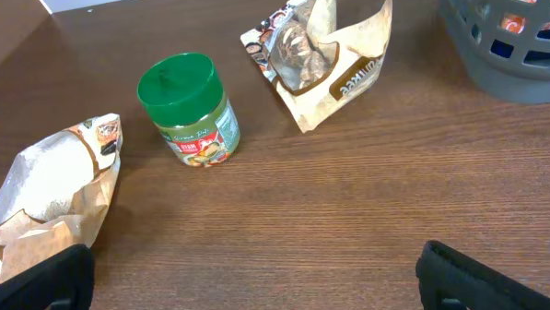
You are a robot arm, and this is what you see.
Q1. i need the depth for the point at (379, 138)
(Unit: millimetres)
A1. 270

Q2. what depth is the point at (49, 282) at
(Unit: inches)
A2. 2.6

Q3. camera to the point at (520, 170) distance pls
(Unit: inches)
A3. 9.0

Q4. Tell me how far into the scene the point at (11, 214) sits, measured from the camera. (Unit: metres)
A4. 0.240

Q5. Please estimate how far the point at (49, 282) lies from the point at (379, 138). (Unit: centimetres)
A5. 25.3

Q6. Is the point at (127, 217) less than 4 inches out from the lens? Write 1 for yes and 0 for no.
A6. 0

